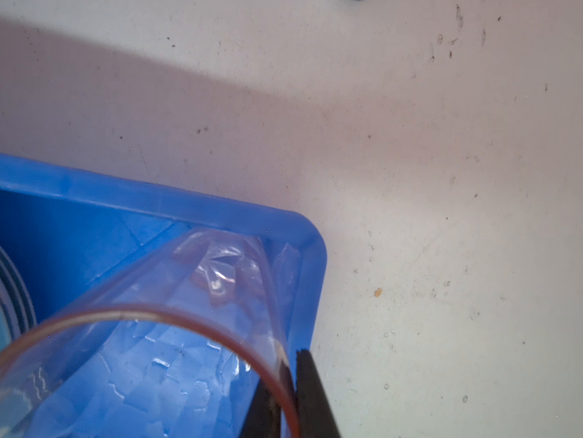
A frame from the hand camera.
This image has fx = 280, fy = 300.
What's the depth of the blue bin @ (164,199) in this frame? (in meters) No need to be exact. Roughly 0.11m.
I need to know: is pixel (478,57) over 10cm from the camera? yes
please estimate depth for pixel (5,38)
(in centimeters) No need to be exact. 18cm or so.
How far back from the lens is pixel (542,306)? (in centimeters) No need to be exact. Roughly 26cm.
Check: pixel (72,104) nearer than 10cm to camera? no
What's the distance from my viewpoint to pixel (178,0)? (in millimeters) Depth: 194mm.
